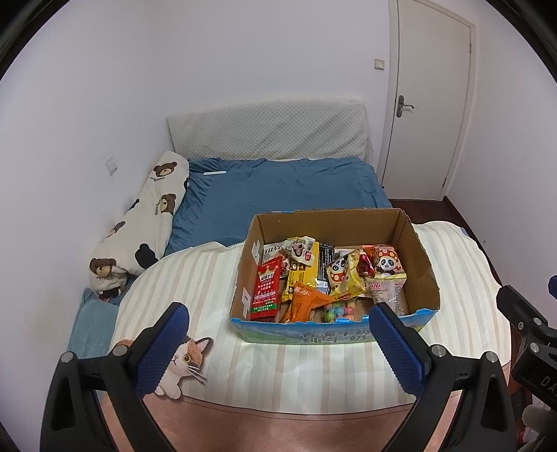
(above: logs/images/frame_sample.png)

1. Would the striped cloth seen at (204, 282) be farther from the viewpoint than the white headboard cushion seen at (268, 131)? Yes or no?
no
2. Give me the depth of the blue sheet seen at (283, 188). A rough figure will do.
127 centimetres
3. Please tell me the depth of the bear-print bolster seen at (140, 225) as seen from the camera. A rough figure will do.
94 centimetres
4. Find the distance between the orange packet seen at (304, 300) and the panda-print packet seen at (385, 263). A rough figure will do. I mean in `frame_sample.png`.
17 centimetres
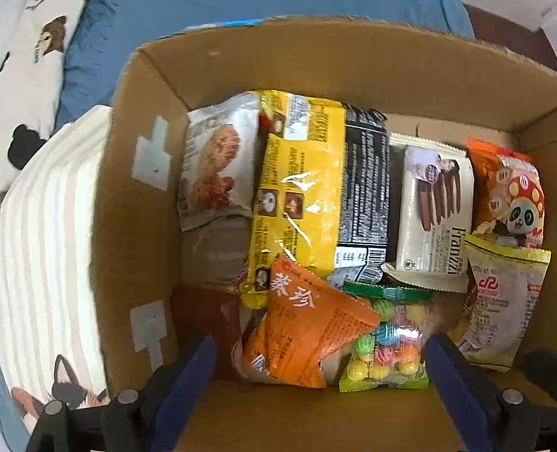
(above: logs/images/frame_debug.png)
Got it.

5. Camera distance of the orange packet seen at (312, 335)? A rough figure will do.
17 centimetres
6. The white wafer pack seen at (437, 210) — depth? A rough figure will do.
18 centimetres
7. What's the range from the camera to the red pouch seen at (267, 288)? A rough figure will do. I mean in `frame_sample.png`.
39 centimetres
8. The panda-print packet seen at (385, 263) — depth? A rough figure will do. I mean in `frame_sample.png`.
38 centimetres
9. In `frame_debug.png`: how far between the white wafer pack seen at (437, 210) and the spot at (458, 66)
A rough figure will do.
10 centimetres
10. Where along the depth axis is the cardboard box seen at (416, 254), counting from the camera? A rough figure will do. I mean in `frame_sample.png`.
36 centimetres
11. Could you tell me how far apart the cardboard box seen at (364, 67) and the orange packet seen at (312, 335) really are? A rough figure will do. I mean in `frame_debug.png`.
17 centimetres
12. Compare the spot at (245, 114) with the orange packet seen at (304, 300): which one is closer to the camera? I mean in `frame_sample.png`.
the orange packet seen at (304, 300)
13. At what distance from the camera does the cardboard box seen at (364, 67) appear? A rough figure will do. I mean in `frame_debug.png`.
16 centimetres
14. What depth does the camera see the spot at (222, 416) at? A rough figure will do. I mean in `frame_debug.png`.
16 centimetres
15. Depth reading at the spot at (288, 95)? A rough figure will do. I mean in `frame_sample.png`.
133 centimetres
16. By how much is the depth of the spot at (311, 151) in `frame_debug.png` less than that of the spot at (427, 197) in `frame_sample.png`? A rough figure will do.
159 centimetres
